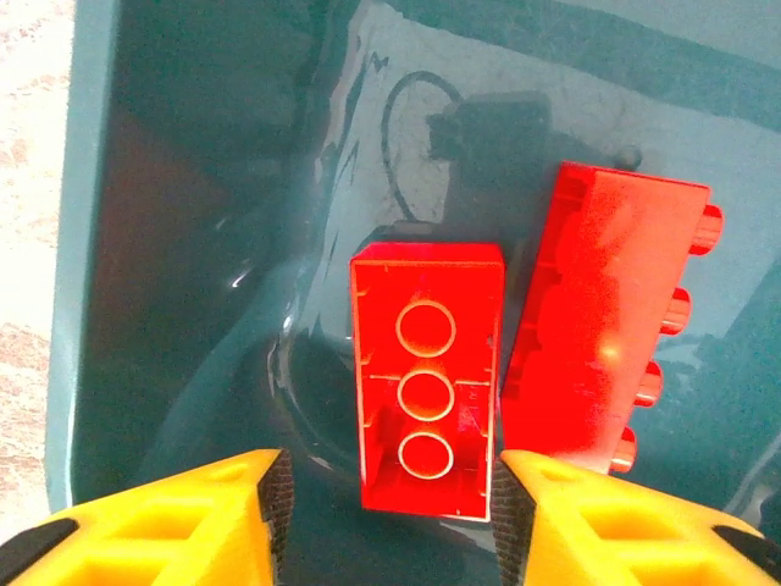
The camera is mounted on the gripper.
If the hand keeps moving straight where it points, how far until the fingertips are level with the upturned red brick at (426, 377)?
2cm.
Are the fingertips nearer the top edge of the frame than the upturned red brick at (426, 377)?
No.
